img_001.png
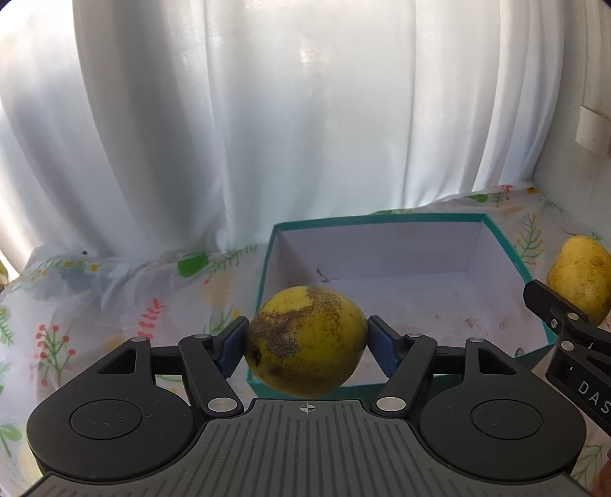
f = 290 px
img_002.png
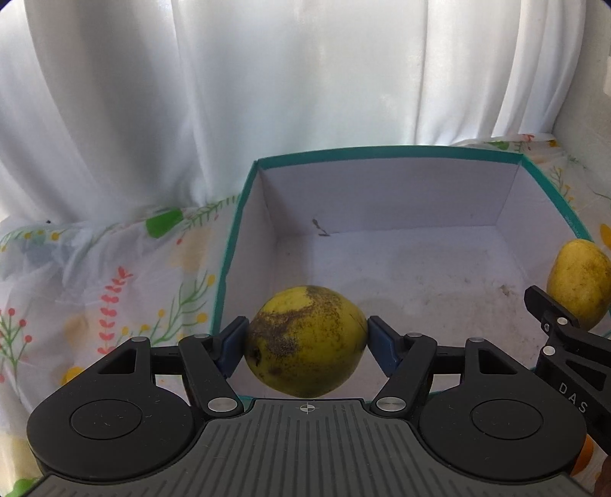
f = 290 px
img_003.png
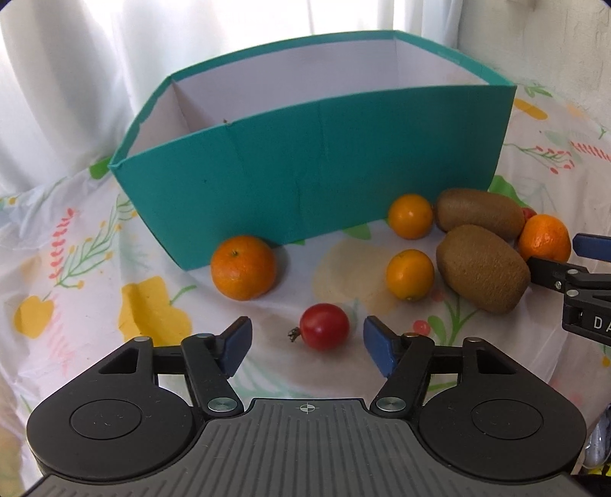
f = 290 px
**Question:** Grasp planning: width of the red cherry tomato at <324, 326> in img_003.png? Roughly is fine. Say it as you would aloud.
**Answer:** three centimetres

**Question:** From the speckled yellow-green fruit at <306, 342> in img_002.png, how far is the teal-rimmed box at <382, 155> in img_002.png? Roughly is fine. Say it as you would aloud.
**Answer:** twenty centimetres

